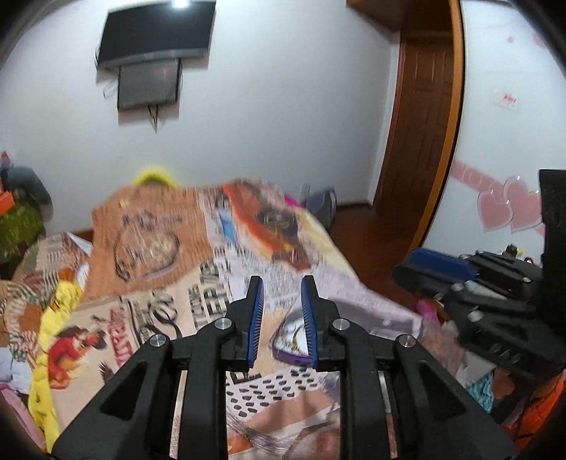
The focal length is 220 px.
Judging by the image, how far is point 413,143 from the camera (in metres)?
1.626

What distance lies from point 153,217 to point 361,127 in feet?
6.156

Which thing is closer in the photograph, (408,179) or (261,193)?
(261,193)

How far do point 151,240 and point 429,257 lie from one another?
654 mm

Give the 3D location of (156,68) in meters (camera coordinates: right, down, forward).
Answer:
(-0.731, -0.928, 0.840)

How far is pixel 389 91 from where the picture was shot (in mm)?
1680

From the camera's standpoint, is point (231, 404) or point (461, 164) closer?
point (231, 404)

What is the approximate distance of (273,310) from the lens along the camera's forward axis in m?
0.363

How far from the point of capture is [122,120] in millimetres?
951

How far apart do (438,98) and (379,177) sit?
106.8cm

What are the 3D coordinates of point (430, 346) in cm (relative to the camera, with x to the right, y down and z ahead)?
(24.4, 19.5, 26.0)

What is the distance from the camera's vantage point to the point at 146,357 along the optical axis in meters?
0.051

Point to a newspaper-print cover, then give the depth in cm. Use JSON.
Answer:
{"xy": [169, 247], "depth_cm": 56.1}

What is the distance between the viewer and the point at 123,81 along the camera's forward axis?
777 millimetres

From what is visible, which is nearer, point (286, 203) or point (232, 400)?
point (232, 400)

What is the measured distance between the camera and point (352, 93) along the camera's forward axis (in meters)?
1.563

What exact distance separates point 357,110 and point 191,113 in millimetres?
1393

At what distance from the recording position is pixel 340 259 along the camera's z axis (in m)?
0.716

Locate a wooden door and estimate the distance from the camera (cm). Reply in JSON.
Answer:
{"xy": [417, 141], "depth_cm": 157.4}

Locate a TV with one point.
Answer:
[155,32]
